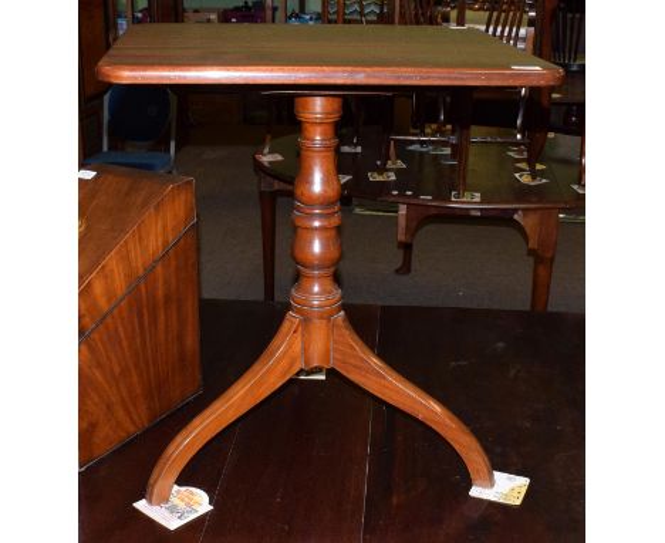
Looking through the camera, the wooden box with lid is about 1.97 meters away.
Looking through the camera, the tilt-top table top at pixel 319,57 is about 1.70 meters away.
End to end, the tilt-top table top at pixel 319,57 spans about 0.55 meters.
Measured along its longest side, the wooden box with lid is about 0.38 meters.
